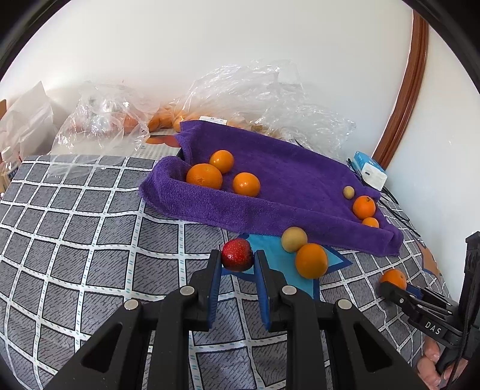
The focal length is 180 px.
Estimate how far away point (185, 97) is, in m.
0.327
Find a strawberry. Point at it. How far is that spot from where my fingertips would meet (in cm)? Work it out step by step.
Where the fingertips would meet: at (236, 256), depth: about 13.1 cm
Strawberry: at (236, 257), depth: about 11.2 cm
Forward = object depth - fingertip depth = 11.2 - 13.1 = -1.9 cm
Right of the fingertips: about 0.0 cm
Down from the fingertips: about -0.4 cm
Straight-line distance = sqrt(forward^2 + right^2 + down^2) = sqrt((-1.9)^2 + 0.0^2 + (-0.4)^2) = 1.9 cm
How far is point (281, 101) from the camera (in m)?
0.380
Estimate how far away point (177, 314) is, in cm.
6.1
